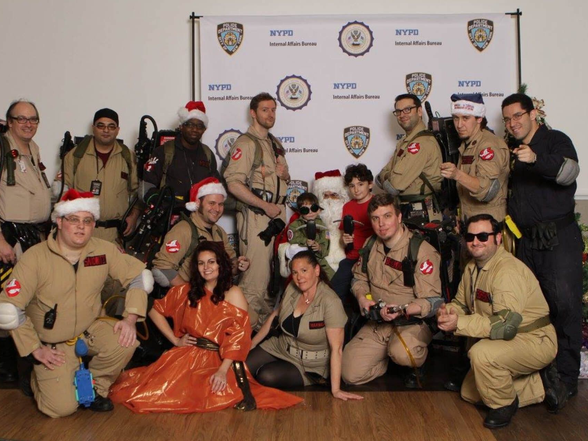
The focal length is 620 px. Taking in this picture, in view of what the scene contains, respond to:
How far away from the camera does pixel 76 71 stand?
603 centimetres

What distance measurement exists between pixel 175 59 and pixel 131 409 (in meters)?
3.44

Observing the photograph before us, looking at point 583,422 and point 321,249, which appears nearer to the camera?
point 583,422

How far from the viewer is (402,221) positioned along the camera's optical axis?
185 inches

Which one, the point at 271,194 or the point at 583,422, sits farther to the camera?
the point at 271,194

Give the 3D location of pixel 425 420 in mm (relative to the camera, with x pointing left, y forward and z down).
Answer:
(-787, 3739, 1197)

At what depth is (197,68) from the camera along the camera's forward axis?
5.97 m

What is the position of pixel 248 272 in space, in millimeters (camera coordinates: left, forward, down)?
(382, 5243, 438)

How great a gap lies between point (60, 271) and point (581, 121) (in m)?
4.81

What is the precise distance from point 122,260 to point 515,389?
2.65 meters

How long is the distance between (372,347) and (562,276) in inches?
53.6

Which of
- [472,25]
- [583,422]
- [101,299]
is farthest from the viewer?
[472,25]

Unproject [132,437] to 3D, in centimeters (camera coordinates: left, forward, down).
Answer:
(91, 351, 122)

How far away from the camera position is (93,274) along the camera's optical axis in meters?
4.01

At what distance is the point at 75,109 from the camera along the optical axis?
19.8 ft

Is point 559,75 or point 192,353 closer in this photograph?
point 192,353

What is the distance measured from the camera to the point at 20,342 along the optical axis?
3.72 metres

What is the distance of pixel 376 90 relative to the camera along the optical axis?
19.4ft

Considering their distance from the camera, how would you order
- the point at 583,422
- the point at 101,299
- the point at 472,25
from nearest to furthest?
1. the point at 583,422
2. the point at 101,299
3. the point at 472,25

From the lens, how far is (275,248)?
17.3ft

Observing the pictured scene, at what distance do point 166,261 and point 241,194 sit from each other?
89 centimetres

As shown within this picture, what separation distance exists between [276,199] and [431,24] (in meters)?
2.25

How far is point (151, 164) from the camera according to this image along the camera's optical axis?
5198 millimetres
